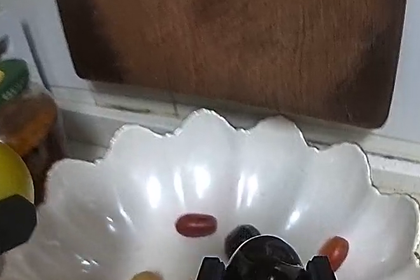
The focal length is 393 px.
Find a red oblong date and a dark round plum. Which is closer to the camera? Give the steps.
Red oblong date: pixel (195, 224), depth ≈ 29.1 cm
Dark round plum: pixel (264, 279), depth ≈ 11.1 cm
Comparison: 11.1 < 29.1
Answer: dark round plum
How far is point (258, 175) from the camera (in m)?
0.307
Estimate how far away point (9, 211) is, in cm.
11.3
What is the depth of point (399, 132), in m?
0.284
